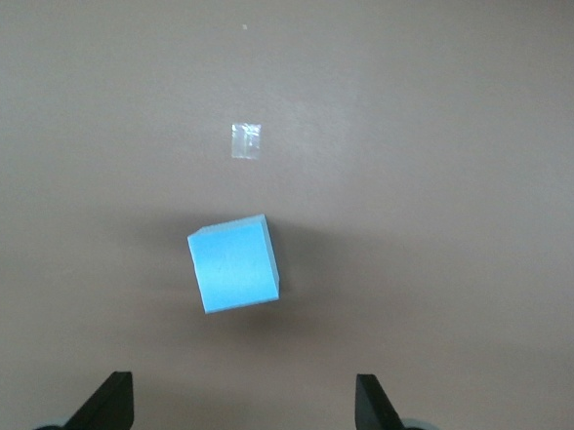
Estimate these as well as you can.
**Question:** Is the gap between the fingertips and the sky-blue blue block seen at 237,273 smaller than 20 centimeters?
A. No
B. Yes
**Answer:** B

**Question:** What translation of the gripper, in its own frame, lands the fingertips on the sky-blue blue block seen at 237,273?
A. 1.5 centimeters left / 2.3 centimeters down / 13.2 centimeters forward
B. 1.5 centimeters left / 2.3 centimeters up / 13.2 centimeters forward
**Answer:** B

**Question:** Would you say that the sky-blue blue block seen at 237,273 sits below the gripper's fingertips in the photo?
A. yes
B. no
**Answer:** B

